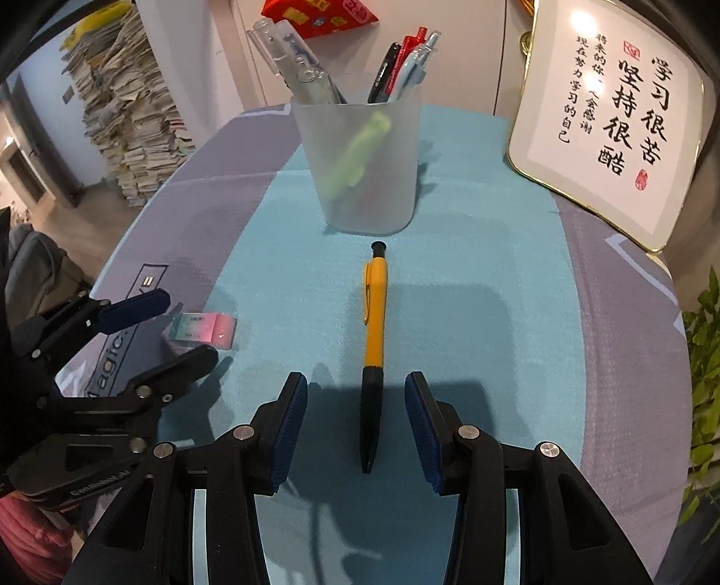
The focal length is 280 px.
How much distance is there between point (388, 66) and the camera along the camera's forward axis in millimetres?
125

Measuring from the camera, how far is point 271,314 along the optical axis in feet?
0.542

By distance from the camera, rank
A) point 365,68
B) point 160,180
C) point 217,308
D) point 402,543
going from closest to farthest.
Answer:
point 402,543 < point 217,308 < point 365,68 < point 160,180

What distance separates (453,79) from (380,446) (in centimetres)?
58.8

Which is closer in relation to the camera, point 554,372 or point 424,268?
point 554,372

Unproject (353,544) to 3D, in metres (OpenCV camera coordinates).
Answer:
(-0.003, 0.119, 0.094)

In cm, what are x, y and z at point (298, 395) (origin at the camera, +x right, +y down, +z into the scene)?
(-2.3, 3.8, 9.7)

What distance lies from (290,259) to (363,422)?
4.57 inches

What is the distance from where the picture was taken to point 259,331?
16.0 centimetres

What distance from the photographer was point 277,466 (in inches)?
2.56

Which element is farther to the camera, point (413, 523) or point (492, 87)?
point (492, 87)

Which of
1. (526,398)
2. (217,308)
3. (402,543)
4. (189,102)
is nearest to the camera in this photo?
(402,543)

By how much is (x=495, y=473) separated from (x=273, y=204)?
0.751 feet

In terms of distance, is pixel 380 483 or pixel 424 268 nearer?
pixel 380 483

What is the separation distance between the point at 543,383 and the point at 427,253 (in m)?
0.108

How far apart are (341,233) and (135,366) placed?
18.2cm

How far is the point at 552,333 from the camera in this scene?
14.0 cm

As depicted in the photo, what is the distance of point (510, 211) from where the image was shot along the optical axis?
0.193 m

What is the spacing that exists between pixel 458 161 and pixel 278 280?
7.49 inches

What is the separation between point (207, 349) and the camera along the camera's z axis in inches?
5.15

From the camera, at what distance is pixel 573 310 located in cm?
14.6

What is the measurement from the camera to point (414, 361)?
14.2cm

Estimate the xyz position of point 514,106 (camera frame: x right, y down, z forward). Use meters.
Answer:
(0.304, -0.370, 0.402)
